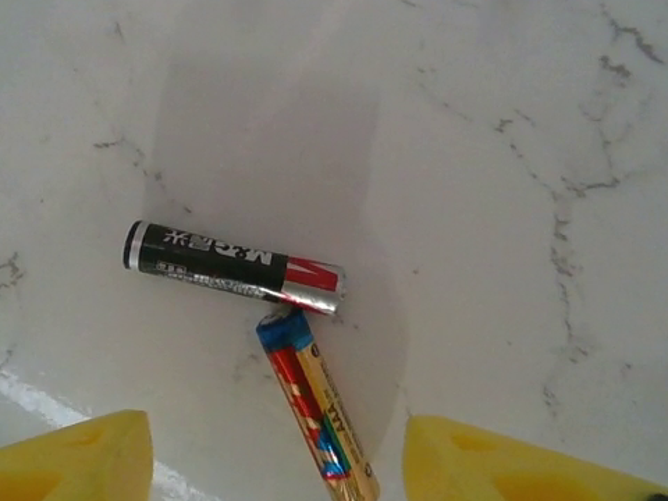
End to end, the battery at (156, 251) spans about 0.043 m.
